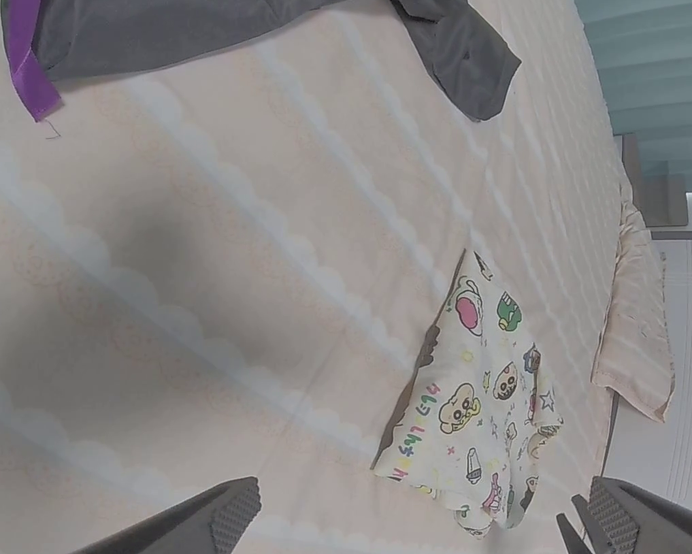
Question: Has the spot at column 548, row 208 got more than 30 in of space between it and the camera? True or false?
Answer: false

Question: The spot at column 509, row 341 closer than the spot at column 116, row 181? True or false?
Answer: false

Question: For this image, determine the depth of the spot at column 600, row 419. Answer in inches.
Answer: 32.5 in

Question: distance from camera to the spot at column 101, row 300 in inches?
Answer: 6.0 in

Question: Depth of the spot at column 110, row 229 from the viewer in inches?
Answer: 6.2 in

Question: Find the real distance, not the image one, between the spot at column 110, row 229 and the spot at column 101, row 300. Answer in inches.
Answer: 1.3 in

